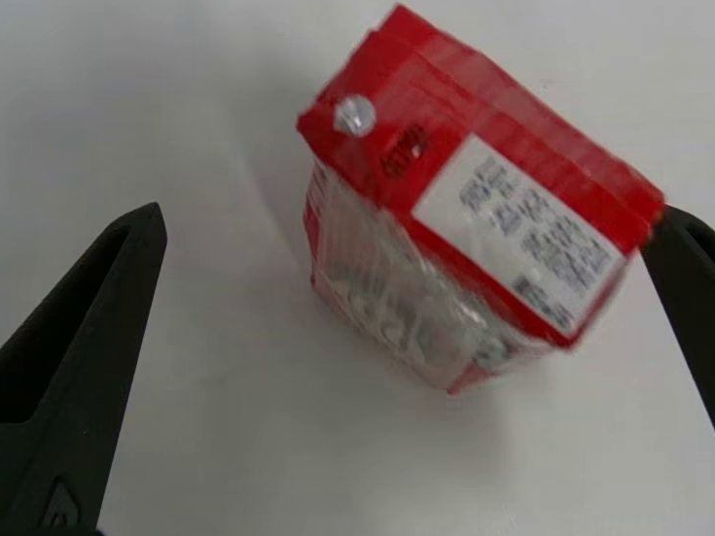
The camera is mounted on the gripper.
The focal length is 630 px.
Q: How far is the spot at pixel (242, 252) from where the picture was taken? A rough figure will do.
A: Approx. 172 mm
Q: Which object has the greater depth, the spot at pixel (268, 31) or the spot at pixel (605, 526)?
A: The spot at pixel (268, 31)
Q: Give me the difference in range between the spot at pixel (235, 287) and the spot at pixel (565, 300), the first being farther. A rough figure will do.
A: Approx. 86 mm
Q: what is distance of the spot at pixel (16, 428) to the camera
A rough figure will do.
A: Approx. 73 mm
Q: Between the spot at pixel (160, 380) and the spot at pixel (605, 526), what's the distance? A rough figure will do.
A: Approx. 118 mm
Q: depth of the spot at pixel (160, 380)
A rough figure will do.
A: Approx. 162 mm
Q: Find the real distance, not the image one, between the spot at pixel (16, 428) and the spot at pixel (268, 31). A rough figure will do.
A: Approx. 148 mm
